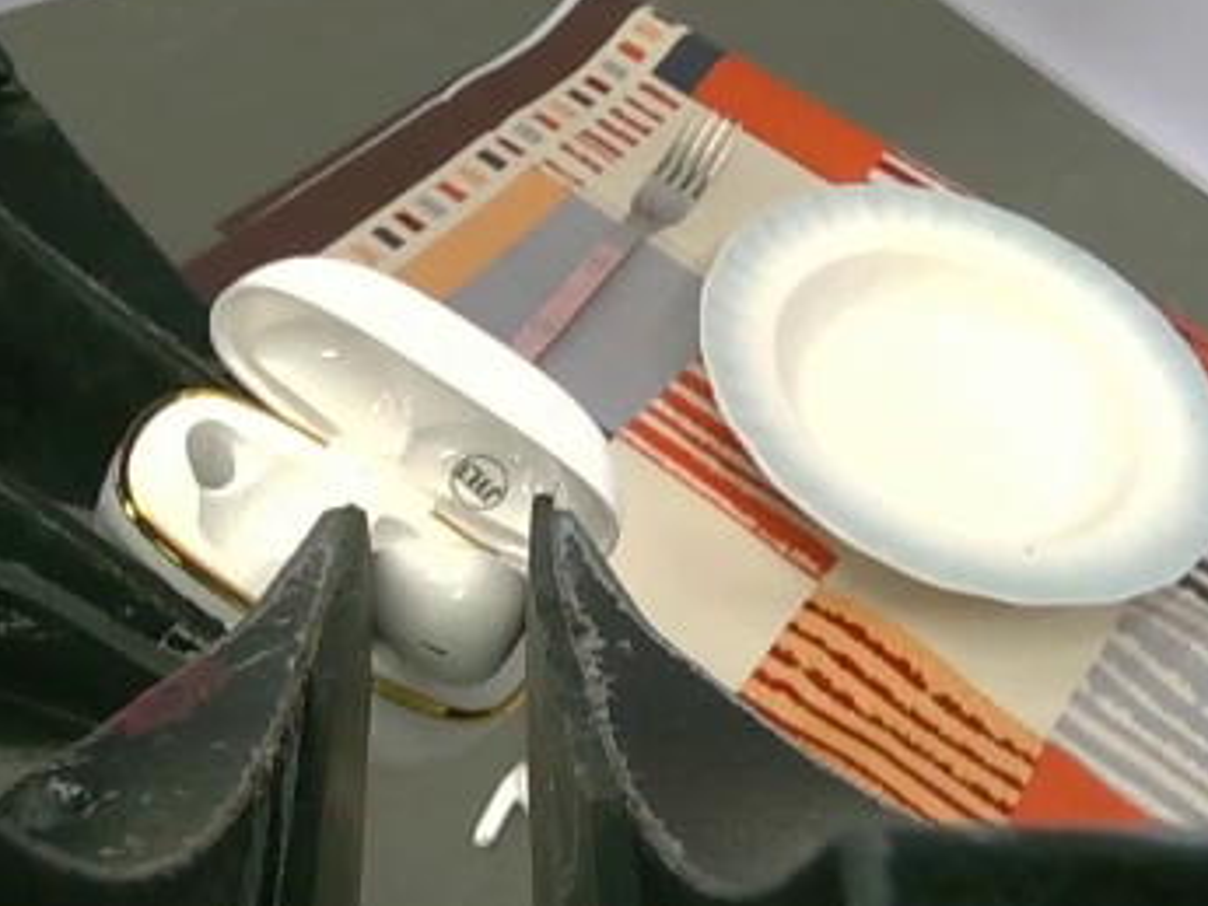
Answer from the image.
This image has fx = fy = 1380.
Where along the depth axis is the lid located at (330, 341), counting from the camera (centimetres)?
Estimated at 15.4 cm.
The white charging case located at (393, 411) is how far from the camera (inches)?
6.2 in, roughly.
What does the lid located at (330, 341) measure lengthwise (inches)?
Maybe 2.0 in.
